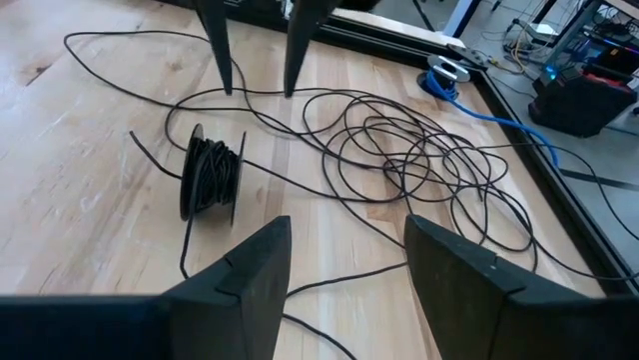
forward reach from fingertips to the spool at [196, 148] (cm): 11
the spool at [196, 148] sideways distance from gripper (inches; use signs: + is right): -4
